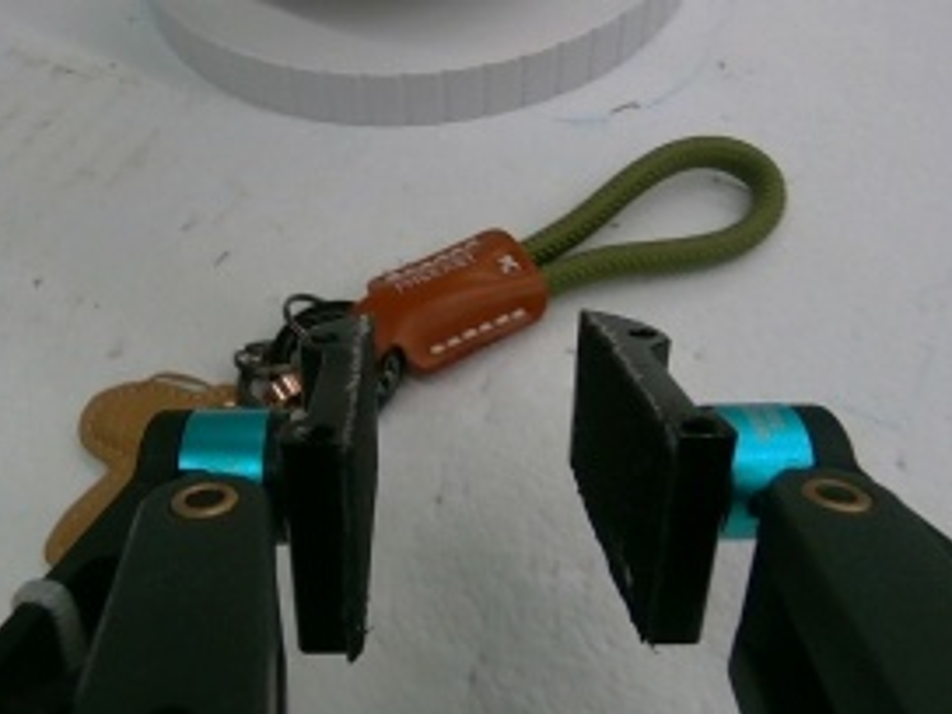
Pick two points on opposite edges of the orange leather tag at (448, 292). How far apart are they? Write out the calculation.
Physical span: about 2.1 cm
Edge pixels: (431, 258), (476, 349)
Span in pixels = sqrt((476 - 431)^2 + (349 - 258)^2) = 102 px
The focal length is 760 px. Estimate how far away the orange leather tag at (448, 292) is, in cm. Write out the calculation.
Depth = focal length * physical span / span in pixels = 760 * 2.1 / 102 = 15.6 cm
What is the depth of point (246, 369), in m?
0.155
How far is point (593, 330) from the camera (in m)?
0.105
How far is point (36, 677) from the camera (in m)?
0.065
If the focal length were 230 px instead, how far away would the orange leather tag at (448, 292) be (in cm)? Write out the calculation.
Depth = focal length * physical span / span in pixels = 230 * 2.1 / 102 = 4.7 cm
